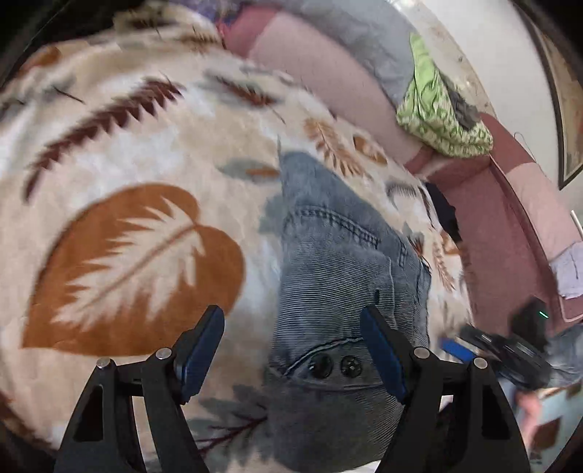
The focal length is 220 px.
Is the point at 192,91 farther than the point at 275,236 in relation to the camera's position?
Yes

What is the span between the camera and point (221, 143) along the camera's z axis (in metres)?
0.20

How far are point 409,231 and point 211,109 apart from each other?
395 millimetres

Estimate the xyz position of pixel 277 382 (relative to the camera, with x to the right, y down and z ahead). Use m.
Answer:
(-0.007, 0.073, 0.108)

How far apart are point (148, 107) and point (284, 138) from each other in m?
0.18

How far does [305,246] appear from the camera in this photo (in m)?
0.14

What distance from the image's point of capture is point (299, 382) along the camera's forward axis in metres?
0.10

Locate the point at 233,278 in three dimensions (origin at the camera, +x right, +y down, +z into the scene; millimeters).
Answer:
(-38, 19, 145)

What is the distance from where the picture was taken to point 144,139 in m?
0.14

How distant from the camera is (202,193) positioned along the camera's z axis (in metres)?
0.16

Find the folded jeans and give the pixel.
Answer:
[339,262]

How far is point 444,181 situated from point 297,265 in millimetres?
915

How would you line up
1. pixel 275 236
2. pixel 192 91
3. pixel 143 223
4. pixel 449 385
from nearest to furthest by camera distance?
pixel 449 385 < pixel 143 223 < pixel 275 236 < pixel 192 91

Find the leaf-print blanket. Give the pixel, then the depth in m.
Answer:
(120,156), 0.126 m

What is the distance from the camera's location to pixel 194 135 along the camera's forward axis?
7.11 inches

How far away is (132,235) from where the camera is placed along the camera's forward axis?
0.372 ft

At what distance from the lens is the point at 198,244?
5.51 inches

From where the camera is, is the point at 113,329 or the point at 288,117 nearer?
the point at 113,329

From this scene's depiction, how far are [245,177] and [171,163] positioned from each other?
2.71 inches
